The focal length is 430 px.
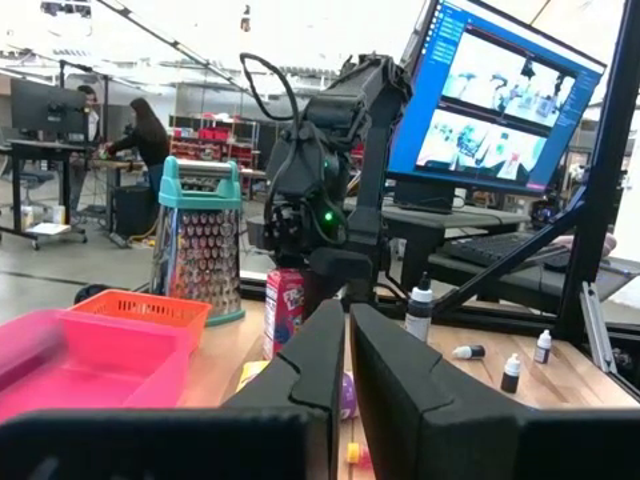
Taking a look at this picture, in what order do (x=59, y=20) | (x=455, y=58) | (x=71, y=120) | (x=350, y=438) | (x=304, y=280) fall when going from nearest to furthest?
(x=350, y=438), (x=304, y=280), (x=455, y=58), (x=71, y=120), (x=59, y=20)

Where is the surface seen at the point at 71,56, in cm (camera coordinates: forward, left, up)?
(426.4, 250.9, 185.0)

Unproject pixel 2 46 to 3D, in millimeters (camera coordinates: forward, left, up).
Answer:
(4174, 3160, 1928)

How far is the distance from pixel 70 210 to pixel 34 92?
3.018 ft

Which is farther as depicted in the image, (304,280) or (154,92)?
(154,92)

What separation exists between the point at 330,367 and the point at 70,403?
41.7 centimetres

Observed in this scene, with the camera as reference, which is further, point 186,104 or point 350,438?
point 186,104

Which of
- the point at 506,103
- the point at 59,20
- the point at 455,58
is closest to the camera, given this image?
the point at 455,58

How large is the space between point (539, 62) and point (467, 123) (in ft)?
0.624

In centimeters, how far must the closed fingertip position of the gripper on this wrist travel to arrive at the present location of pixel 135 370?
42.1

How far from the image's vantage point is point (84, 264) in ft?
9.308

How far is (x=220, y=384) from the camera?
42.5 centimetres

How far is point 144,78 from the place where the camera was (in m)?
4.372

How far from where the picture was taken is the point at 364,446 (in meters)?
0.363

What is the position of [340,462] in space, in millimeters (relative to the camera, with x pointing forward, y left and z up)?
(343, -16, -178)

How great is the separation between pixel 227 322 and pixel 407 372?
20.74 inches

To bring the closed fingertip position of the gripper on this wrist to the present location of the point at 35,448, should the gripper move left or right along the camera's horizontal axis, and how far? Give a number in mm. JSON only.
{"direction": "left", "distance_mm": 31}

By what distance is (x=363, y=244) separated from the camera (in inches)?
19.30

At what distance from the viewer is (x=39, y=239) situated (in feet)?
10.394

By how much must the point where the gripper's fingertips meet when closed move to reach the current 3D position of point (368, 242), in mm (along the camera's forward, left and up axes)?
(382, -48, 18)

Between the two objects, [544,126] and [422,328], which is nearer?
[422,328]

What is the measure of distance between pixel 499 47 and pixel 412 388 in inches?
35.09

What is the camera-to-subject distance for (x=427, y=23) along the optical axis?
72.1cm

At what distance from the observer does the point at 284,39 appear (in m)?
4.271

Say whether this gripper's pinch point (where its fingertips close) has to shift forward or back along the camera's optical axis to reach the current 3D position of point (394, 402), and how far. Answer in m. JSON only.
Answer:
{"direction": "back", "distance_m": 0.038}

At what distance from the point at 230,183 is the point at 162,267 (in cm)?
15.6

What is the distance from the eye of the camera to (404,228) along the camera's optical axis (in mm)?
1030
